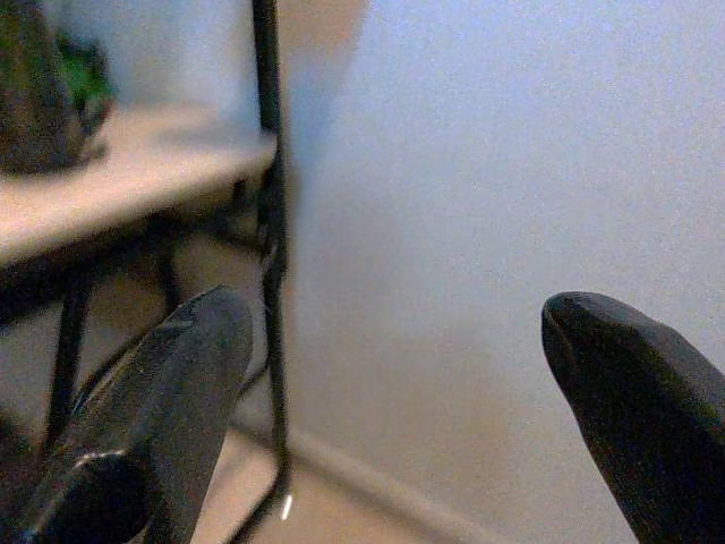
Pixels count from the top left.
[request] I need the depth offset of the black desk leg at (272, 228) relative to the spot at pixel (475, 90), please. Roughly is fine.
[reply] 19cm farther.
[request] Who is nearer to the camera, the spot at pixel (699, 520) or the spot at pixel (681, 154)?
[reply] The spot at pixel (699, 520), it seems.
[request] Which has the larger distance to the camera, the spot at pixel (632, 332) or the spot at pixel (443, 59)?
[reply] Probably the spot at pixel (443, 59).
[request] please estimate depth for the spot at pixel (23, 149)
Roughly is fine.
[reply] 41cm or so.
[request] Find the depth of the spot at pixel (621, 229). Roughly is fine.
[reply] That's 44cm.
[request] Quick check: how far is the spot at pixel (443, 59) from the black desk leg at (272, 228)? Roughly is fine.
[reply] That's roughly 31cm.
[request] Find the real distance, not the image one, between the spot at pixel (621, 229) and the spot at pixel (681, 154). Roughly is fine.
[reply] I get 8cm.
